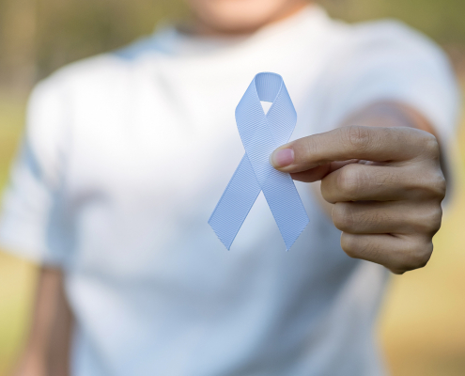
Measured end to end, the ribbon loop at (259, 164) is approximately 10.0 cm.
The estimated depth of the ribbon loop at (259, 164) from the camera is 41.2 cm.
